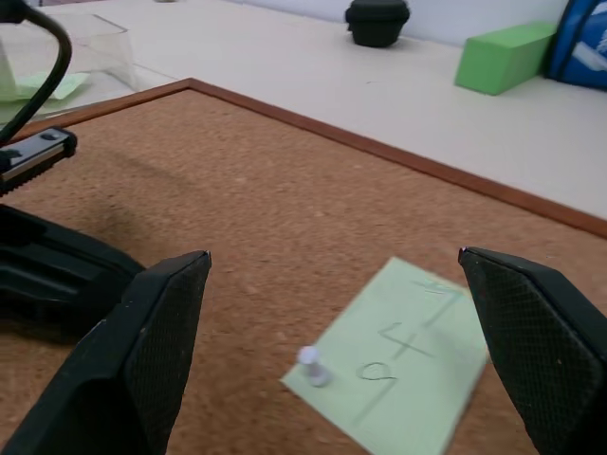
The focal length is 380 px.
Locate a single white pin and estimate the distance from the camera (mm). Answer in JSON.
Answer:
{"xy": [310, 364], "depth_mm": 124}

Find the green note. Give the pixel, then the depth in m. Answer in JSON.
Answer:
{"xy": [403, 364], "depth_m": 0.129}

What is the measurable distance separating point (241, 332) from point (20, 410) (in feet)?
0.230

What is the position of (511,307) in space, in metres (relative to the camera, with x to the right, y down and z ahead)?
(0.045, 0.017, 0.077)

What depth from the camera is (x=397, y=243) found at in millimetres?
180

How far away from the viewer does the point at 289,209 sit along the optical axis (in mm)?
197

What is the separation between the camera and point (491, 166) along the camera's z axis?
25.5 cm

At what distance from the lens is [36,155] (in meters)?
0.146

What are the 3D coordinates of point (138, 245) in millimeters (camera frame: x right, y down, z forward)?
(-73, 8, 170)

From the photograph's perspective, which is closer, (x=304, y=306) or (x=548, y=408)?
(x=548, y=408)

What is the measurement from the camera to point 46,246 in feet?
0.399

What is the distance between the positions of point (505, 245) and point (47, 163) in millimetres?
211

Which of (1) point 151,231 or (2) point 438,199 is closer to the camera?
(1) point 151,231

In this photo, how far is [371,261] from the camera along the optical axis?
16.9 centimetres

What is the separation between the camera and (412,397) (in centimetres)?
12.0

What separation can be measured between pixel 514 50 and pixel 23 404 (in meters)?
0.441

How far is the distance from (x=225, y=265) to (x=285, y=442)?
77 millimetres

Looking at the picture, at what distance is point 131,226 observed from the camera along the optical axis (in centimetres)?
18.0

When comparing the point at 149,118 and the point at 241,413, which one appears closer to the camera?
the point at 241,413
